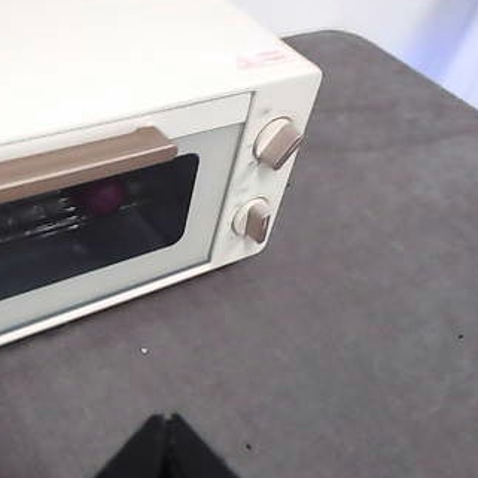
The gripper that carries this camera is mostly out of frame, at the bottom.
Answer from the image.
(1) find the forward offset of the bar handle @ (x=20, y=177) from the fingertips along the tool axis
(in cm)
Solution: 27.3
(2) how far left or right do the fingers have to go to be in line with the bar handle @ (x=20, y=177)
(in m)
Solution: 0.082 left
